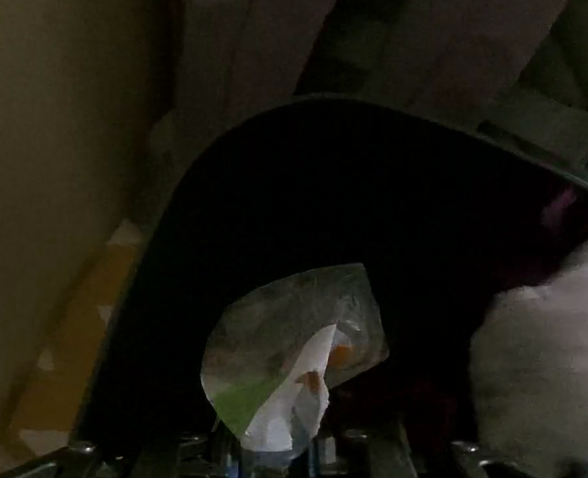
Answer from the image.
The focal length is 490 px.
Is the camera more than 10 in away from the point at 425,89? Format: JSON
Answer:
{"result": false}
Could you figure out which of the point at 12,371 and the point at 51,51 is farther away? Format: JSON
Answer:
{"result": "point at 12,371"}
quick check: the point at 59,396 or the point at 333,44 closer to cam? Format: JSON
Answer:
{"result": "point at 333,44"}
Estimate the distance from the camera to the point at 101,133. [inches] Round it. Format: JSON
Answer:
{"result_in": 13}
